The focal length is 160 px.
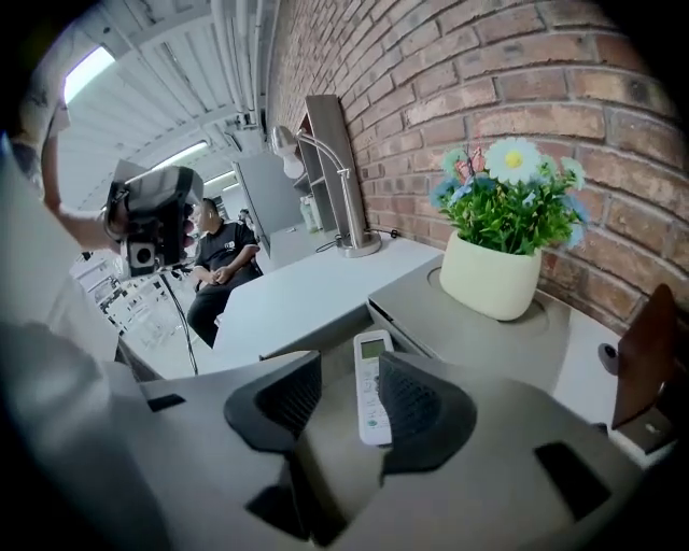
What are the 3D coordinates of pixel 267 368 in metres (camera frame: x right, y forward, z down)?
(-0.043, 0.074, 0.051)

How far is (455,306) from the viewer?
0.18m

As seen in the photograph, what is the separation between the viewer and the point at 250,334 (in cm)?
29.2

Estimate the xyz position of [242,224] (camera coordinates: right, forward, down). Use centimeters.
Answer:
(-88.5, 119.5, -40.8)

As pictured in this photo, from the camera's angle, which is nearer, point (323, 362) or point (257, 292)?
point (323, 362)

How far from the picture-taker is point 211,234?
109.4 cm

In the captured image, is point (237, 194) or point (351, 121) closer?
point (351, 121)

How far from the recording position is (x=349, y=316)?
0.784 ft

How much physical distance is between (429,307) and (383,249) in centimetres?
32.3

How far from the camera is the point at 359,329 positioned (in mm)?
244

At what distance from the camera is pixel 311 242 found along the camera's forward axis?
77.3 cm

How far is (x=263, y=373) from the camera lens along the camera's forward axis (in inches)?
2.72

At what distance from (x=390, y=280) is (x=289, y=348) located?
0.789 ft

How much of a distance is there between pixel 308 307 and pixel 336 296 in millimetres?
63

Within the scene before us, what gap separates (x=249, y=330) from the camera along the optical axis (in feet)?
0.99

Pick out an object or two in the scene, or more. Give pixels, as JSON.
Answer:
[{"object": "ribbed ceiling", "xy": [182, 65]}]

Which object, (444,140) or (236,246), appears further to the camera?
(236,246)

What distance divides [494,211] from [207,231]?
5.407 feet
